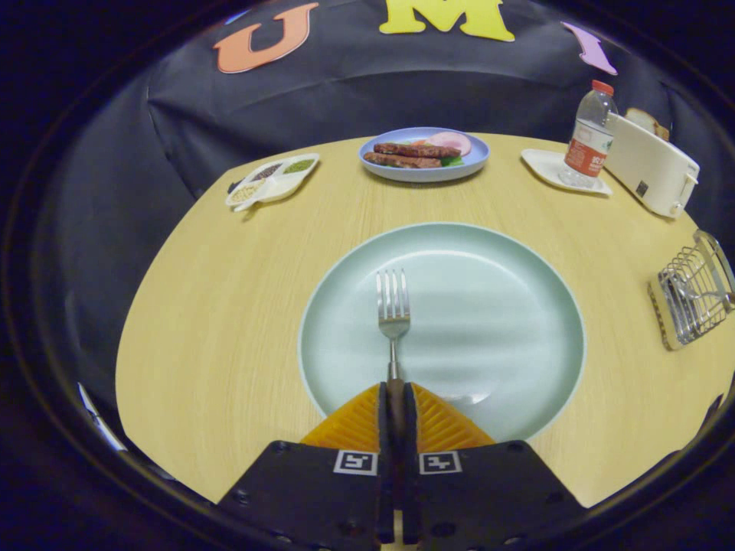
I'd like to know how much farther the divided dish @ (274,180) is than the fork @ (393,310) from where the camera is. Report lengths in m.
0.189 metres

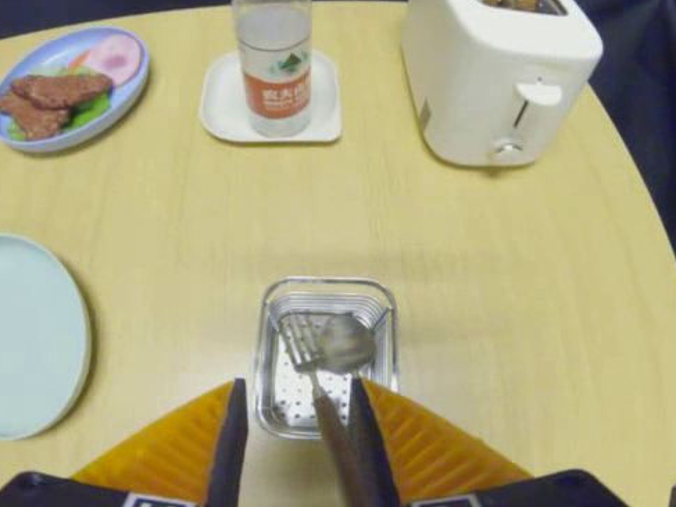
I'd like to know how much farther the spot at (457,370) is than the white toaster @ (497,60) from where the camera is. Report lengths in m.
0.063 metres

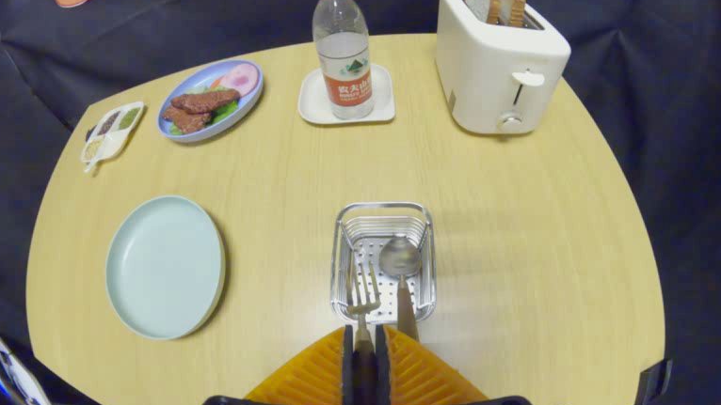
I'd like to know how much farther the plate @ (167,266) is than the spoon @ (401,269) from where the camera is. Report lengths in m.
0.054 metres

